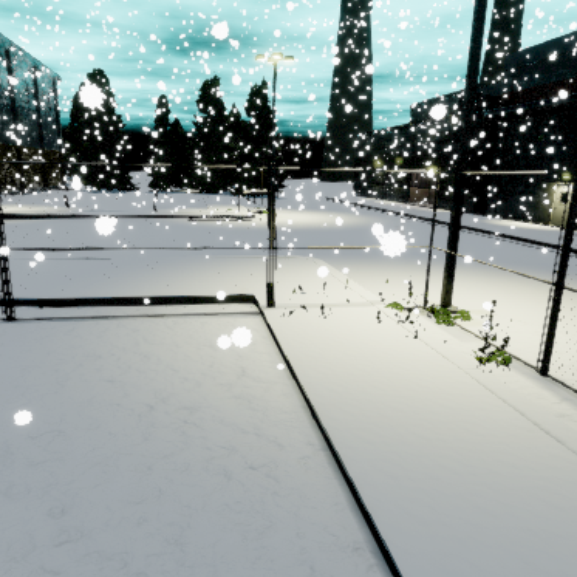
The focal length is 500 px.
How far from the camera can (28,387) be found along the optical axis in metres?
6.72

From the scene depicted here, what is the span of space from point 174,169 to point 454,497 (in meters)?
62.1

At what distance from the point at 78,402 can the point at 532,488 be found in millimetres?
5332

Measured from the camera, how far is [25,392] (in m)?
6.58

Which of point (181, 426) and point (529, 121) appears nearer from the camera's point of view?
point (181, 426)

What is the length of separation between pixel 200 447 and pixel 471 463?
2849 mm

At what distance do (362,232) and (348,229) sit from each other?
1.45 m

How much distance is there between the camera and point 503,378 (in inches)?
298

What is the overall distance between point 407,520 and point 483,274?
1346 centimetres

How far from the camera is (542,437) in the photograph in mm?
5535

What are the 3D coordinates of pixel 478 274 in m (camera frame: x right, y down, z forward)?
(6.14, -0.41, 16.20)

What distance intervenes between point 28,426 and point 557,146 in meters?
33.7

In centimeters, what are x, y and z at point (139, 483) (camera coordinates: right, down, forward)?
(-145, 191, 471)

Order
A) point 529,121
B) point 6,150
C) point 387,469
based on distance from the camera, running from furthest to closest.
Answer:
point 6,150 > point 529,121 > point 387,469

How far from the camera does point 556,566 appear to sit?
12.0ft

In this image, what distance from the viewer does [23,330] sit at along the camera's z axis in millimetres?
9120

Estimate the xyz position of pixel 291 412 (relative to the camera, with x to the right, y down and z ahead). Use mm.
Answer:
(34, 1597, 6265)

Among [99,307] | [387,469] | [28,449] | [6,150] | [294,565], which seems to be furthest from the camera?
[6,150]

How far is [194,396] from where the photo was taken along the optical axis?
661cm

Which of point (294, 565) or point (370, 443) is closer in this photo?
point (294, 565)

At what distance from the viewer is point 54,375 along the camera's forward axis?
7.17 meters

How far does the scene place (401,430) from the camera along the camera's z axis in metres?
5.59

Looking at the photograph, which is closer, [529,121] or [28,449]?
[28,449]
